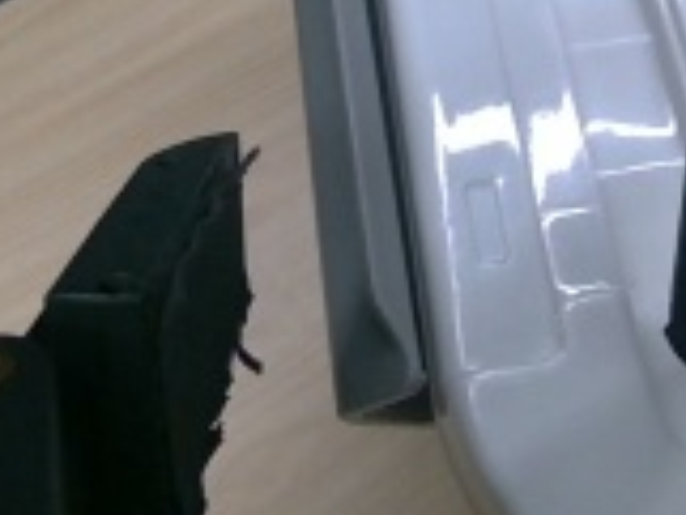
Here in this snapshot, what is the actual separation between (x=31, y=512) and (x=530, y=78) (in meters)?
0.11

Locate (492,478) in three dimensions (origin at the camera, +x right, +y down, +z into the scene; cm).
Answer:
(1.7, 2.5, 10.9)

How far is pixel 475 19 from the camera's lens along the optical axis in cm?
15.2

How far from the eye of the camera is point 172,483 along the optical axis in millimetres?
79

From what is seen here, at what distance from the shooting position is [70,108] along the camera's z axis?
290mm

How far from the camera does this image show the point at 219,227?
0.09 meters

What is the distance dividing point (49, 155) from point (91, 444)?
223 mm

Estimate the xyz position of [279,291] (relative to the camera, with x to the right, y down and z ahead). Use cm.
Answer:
(-1.7, 0.9, 26.1)

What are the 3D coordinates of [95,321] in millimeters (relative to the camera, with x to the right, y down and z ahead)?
(-19, 5, 73)

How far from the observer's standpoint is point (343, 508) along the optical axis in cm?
23.8

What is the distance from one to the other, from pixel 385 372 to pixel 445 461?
0.11 m

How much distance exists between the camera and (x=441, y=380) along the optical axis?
0.13 metres

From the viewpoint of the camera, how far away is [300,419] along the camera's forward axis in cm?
24.7

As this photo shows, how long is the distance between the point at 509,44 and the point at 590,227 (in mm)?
39

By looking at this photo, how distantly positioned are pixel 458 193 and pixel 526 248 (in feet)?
0.06

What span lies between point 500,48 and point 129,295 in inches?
3.80

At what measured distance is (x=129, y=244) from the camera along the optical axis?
3.17 inches

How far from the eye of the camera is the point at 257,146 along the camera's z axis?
277 mm
